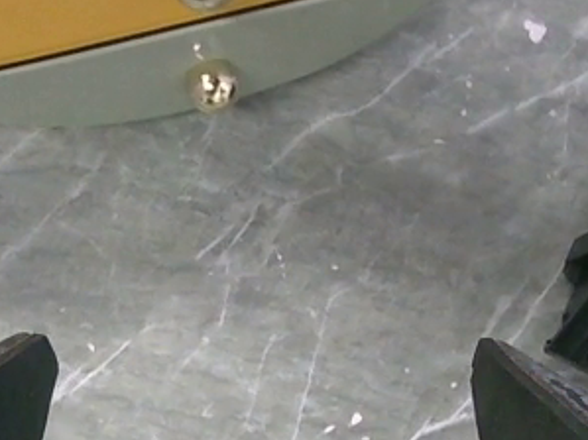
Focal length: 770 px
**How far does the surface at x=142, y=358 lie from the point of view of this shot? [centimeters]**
The depth is 35.2 centimeters.

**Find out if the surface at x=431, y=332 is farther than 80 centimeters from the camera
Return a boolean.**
False

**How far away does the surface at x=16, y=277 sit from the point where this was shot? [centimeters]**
Close to 35.8 centimeters.

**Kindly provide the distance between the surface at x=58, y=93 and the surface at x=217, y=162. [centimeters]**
I get 9.2 centimeters.

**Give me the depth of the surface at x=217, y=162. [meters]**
0.379 meters or so.

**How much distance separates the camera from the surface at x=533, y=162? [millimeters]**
Maybe 391 millimeters.

